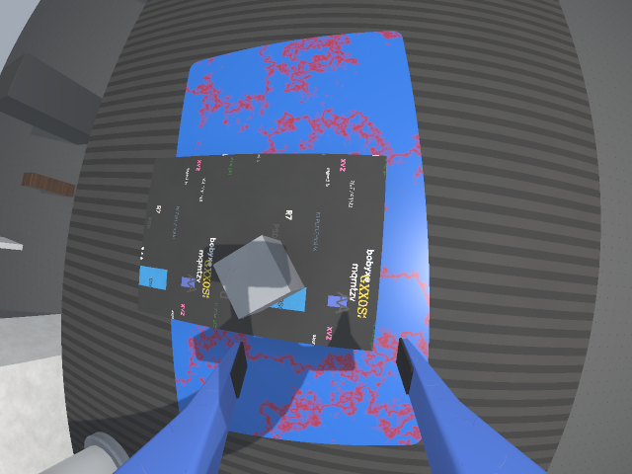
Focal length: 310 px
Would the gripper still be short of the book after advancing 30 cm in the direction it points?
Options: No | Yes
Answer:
No
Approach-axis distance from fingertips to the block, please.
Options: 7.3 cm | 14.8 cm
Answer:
7.3 cm
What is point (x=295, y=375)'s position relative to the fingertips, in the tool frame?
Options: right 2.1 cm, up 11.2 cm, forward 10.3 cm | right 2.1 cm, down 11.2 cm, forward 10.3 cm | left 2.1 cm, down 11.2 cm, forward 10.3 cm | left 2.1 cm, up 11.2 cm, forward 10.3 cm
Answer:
left 2.1 cm, down 11.2 cm, forward 10.3 cm
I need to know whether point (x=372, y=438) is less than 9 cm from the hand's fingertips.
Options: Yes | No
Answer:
No
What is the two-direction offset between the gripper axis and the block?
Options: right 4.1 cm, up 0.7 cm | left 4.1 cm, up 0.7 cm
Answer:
left 4.1 cm, up 0.7 cm
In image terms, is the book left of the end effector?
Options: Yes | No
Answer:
Yes
